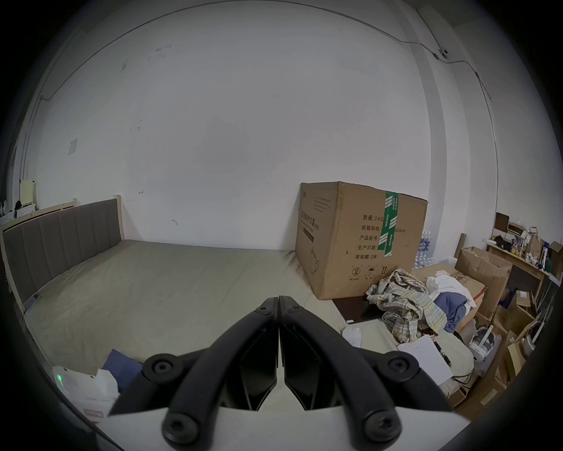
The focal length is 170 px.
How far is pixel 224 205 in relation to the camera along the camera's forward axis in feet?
3.676

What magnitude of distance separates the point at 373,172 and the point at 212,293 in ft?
4.512

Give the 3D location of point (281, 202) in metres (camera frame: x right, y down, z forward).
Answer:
(0.002, -0.165, 1.162)

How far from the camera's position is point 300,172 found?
112.6cm

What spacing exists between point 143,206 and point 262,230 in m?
0.999

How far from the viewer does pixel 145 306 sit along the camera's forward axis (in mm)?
452

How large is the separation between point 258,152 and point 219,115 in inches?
16.19

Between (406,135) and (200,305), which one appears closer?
(200,305)

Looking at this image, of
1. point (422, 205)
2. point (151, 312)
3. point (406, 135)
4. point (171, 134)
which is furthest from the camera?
point (406, 135)

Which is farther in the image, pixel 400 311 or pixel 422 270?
pixel 422 270

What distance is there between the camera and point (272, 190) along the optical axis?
1.135 metres

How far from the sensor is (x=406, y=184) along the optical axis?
1.239 m

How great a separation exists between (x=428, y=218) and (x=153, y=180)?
8.509 ft

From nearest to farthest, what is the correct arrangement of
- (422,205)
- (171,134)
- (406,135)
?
(422,205)
(171,134)
(406,135)

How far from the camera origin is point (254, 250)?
1177mm

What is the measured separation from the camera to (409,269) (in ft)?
2.290

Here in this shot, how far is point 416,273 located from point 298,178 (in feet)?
3.623

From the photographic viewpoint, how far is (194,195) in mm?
1077

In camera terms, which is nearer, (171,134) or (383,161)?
(171,134)

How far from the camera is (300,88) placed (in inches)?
37.96

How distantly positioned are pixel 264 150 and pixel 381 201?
0.818 metres

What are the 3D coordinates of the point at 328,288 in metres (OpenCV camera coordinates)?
(0.201, 0.267, 0.664)

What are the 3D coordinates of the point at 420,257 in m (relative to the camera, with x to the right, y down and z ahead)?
(1.237, 0.276, 1.130)
